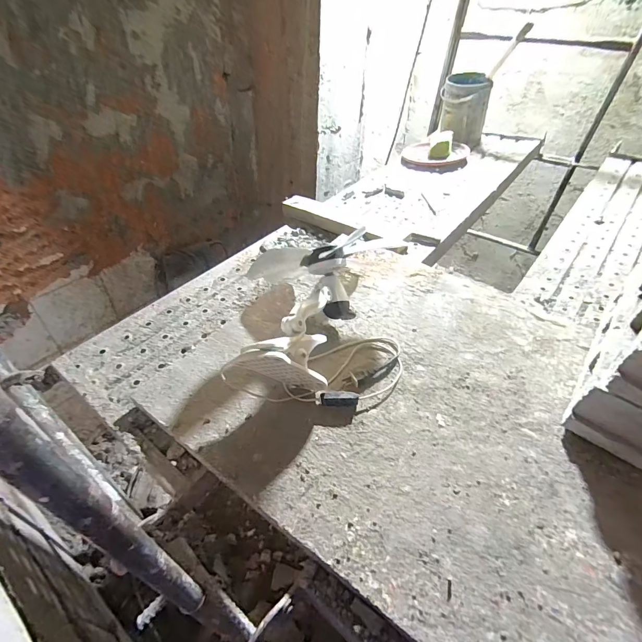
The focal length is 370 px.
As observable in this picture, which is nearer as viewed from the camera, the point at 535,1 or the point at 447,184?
the point at 447,184

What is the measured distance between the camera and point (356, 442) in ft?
1.78

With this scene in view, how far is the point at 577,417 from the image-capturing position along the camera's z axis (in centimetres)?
52.9

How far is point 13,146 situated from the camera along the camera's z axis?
35.30 inches

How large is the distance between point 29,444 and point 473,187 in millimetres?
1283

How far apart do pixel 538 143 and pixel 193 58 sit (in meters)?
1.25

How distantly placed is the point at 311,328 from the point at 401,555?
0.39 meters

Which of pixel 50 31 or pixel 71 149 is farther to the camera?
pixel 71 149

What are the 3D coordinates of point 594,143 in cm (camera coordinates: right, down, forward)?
(124.3, -80.9, 168.1)

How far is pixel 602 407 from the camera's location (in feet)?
1.62

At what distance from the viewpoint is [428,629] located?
0.39 meters

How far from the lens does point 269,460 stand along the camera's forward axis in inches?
20.54

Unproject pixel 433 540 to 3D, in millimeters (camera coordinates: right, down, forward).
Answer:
(136, 266, 447)

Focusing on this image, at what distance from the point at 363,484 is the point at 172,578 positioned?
250mm

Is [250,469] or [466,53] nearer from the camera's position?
[250,469]

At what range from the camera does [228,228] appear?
5.167 ft

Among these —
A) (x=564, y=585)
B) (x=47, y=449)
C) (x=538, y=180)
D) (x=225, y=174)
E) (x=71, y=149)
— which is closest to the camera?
(x=47, y=449)

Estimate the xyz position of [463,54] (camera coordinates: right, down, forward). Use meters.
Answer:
(0.562, -1.053, 1.462)

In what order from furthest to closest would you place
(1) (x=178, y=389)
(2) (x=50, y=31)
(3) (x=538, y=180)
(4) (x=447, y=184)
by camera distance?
1. (3) (x=538, y=180)
2. (4) (x=447, y=184)
3. (2) (x=50, y=31)
4. (1) (x=178, y=389)

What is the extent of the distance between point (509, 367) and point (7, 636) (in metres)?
0.78

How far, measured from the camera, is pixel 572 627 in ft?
1.26

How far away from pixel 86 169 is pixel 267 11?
746 mm

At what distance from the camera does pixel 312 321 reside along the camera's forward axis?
72.2cm
